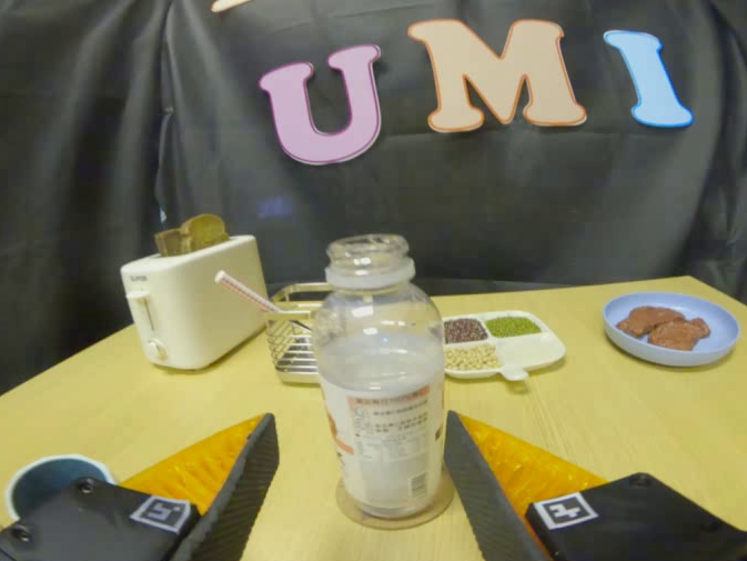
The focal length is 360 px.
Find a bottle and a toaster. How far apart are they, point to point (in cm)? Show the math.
Bottle: pixel (380, 378), depth ≈ 14.1 cm
Toaster: pixel (194, 302), depth ≈ 41.0 cm
Offset in the image plane ≈ 22.0 cm
Depth offset = 41.0 - 14.1 = 26.9 cm
Total distance = sqrt(offset in the image plane^2 + depth offset^2) = sqrt(22.0^2 + 26.9^2) = 34.8 cm
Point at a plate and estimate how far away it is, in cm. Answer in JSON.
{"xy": [623, 337], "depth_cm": 31.9}
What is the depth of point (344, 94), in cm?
70.3
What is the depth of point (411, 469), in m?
0.159
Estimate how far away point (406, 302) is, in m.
0.151
